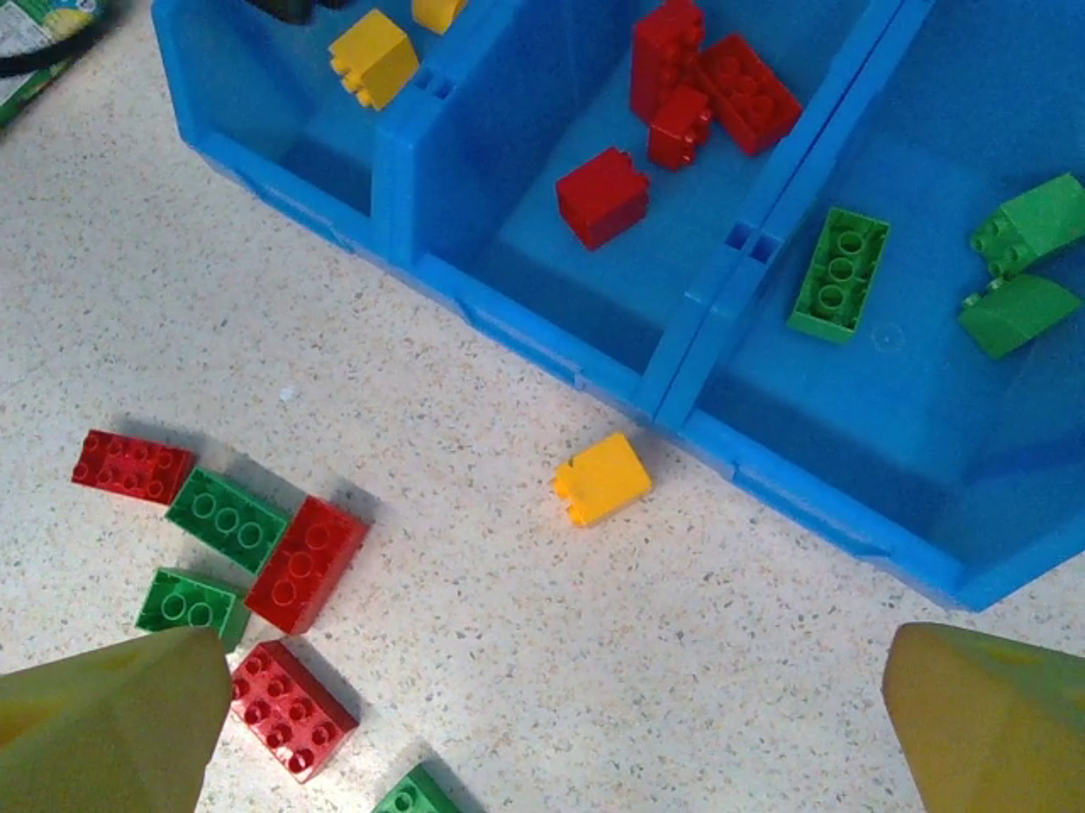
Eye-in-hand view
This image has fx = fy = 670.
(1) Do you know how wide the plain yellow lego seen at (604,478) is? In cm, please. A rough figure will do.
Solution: 4
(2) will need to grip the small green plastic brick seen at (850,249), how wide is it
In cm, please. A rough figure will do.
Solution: 3
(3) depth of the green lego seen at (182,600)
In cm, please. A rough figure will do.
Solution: 35
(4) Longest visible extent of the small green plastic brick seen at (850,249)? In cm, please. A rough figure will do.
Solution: 7
